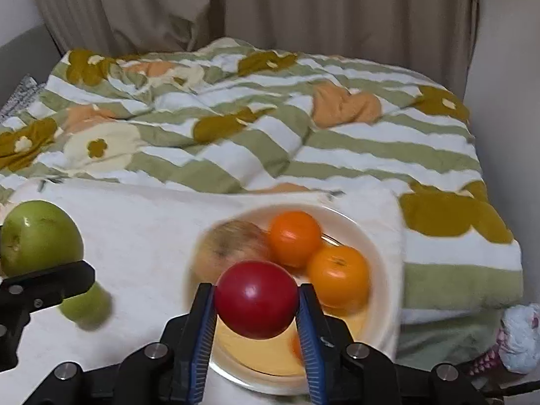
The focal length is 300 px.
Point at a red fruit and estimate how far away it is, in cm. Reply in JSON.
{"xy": [257, 300], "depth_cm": 10.4}
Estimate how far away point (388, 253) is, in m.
0.300
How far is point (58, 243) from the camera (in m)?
0.133
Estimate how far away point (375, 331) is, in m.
0.236
